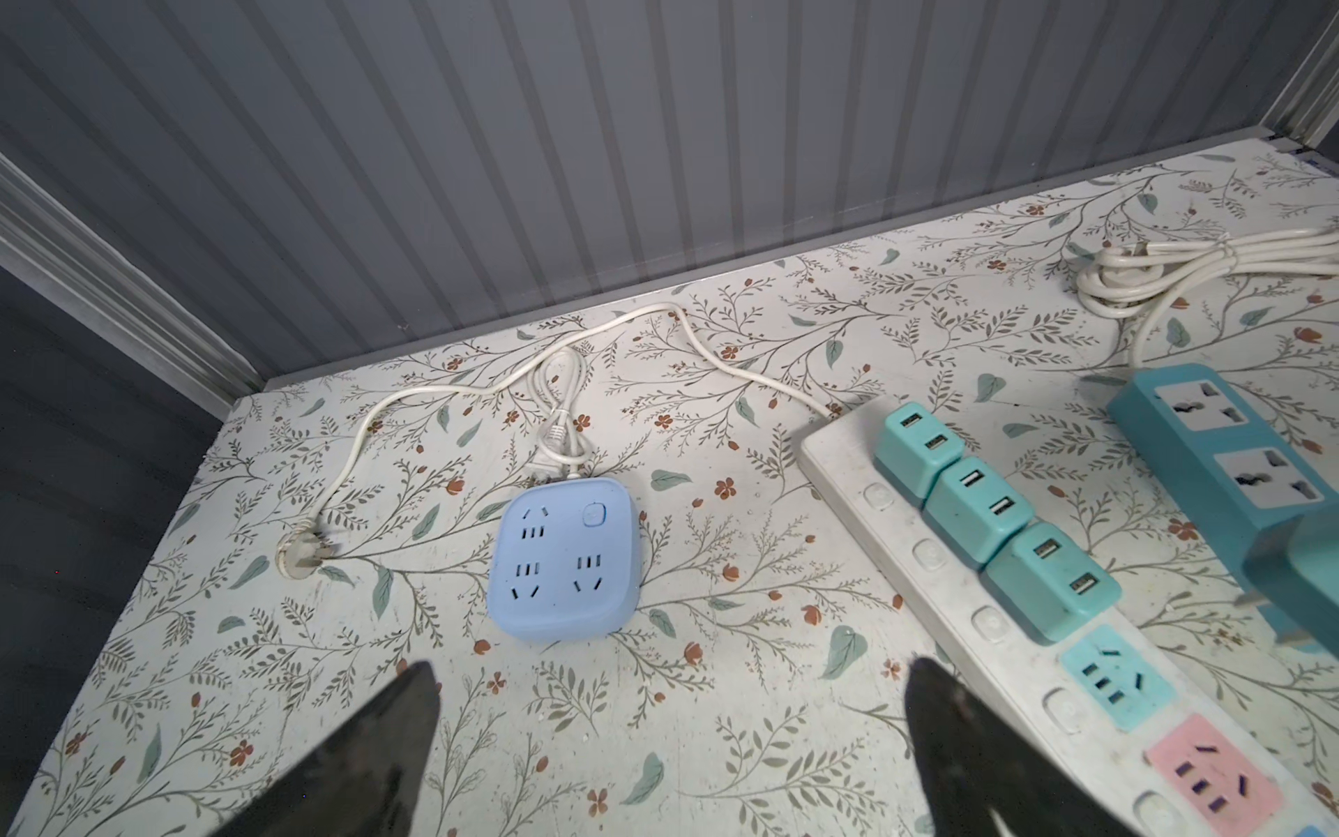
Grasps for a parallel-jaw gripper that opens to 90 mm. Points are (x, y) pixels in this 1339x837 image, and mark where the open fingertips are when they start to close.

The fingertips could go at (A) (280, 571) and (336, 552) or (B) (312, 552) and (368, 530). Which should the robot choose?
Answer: A

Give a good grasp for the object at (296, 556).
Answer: [[271, 590], [348, 528]]

